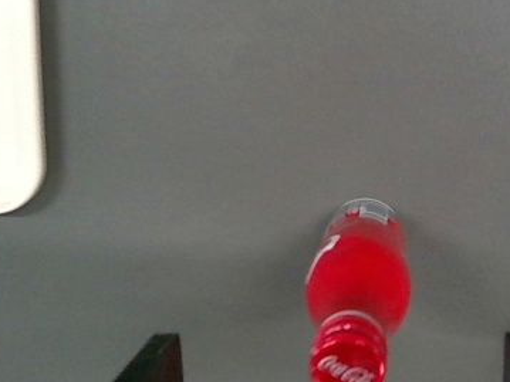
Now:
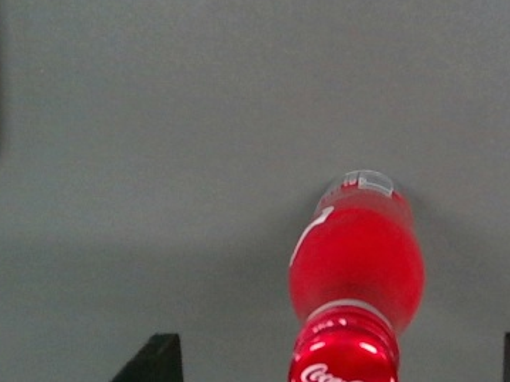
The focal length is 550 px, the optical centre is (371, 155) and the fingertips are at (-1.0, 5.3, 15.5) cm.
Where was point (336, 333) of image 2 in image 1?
[342, 335]
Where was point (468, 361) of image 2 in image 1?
[453, 357]
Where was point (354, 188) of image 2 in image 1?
[356, 217]
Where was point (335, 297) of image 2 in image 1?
[342, 308]
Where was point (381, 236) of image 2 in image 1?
[377, 259]
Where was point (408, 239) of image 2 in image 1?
[398, 260]
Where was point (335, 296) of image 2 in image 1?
[342, 307]
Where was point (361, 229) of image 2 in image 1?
[362, 254]
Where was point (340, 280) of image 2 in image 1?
[345, 295]
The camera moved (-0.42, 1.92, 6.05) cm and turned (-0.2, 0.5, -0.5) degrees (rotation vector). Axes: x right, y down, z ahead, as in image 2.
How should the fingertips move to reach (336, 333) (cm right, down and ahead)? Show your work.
Match in image 1: (342, 335)
Lens distortion: small
With the camera's turn undone = (342, 335) rotated by (0.2, -0.5, 0.5) degrees = (336, 333)
Disparity in x = 336 - 336 = 0 px, too small to triangulate
Estimated depth ≈ 14.5 cm
Right of the camera = (x - centre x) × depth / focal length = (336 - 371) × 14.5 / 550 = -0.9 cm
Down from the camera = (y - centre y) × depth / focal length = (333 - 155) × 14.5 / 550 = 4.7 cm
Offset = (right, down, depth) - fingertips = (-0.9, 4.7, 14.5) - (-1.0, 5.3, 15.5) = (0.1, -0.6, -1.0) cm
If I closed now, would that point be between the fingertips? yes
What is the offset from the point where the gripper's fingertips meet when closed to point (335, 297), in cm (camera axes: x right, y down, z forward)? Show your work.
Match in image 1: (342, 308)
Lens distortion: small
With the camera's turn undone = (342, 308) rotated by (0.2, -0.5, 0.5) degrees = (336, 306)
Disparity in y = 306 - 297 = 9 px, too small to triangulate
Estimated depth ≈ 17.1 cm
Right of the camera = (x - centre x) × depth / focal length = (335 - 371) × 17.1 / 550 = -1.1 cm
Down from the camera = (y - centre y) × depth / focal length = (297 - 155) × 17.1 / 550 = 4.4 cm
Offset = (right, down, depth) - fingertips = (-1.1, 4.4, 17.1) - (-1.0, 5.3, 15.5) = (-0.1, -0.9, 1.6) cm
If I closed now, would that point be between the fingertips? no
